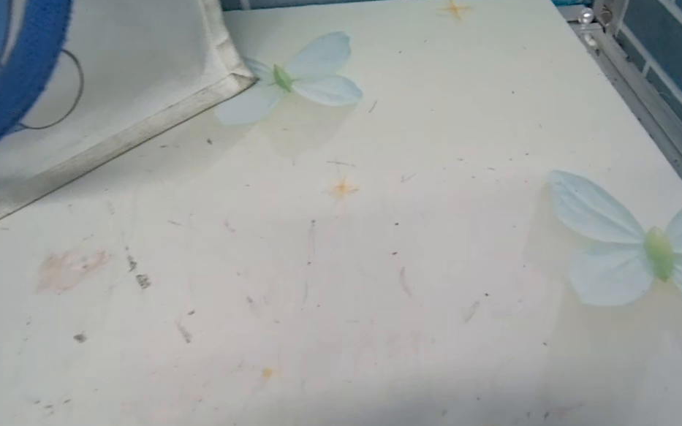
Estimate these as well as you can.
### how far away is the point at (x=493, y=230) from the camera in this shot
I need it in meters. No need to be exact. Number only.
0.25

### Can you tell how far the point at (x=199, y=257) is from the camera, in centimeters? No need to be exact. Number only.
25

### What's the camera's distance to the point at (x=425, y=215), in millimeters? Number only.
255

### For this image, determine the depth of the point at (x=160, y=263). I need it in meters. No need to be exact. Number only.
0.25

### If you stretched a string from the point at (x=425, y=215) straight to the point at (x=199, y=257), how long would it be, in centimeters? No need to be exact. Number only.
11

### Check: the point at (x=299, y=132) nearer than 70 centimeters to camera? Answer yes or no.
Yes.

